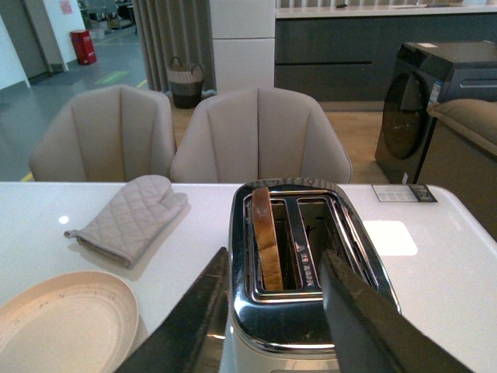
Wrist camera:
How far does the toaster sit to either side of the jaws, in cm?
right by 3.9 centimetres
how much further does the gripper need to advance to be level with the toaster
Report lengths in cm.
10.0 centimetres
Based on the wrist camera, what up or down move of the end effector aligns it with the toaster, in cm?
down by 15.2 centimetres
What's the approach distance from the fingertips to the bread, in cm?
16.0 centimetres
